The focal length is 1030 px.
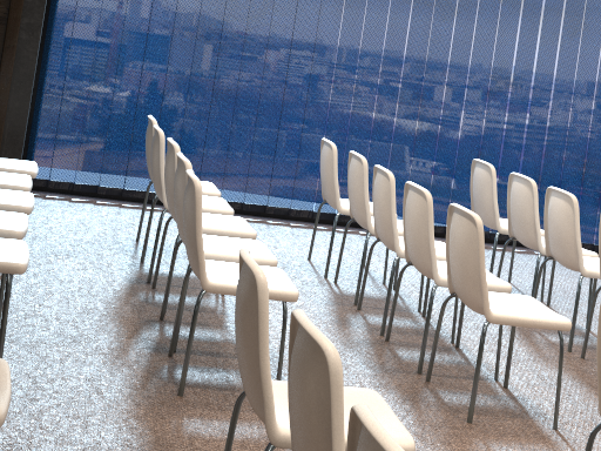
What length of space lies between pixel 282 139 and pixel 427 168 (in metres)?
1.35

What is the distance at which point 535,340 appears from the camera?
6.45 meters

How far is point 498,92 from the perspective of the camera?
9.23 meters

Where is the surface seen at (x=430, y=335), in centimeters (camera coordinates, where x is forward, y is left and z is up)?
(616, -74, -60)

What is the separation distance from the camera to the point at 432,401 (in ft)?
16.5

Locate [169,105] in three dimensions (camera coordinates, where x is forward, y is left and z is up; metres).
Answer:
(8.58, 1.09, 0.99)

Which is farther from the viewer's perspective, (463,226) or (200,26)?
(200,26)

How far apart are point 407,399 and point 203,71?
4.35 metres

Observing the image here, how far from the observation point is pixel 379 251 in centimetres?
837

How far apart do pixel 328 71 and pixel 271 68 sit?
19.8 inches

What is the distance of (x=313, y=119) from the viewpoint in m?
8.89

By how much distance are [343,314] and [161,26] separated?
3.33 meters

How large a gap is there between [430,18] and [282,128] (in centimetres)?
164

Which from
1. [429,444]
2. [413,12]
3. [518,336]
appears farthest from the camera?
[413,12]

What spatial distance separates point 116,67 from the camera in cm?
845

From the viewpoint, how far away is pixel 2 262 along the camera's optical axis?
4301 millimetres

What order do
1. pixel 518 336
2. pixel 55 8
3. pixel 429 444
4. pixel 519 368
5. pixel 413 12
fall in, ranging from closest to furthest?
pixel 429 444, pixel 519 368, pixel 518 336, pixel 55 8, pixel 413 12

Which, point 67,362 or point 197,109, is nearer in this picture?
point 67,362

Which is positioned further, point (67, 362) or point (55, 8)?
point (55, 8)

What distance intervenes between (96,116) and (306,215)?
1997 mm

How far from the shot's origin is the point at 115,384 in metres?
4.55

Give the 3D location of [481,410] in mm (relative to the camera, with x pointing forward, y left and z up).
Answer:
(5019, -824, -818)

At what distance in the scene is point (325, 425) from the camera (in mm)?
2415
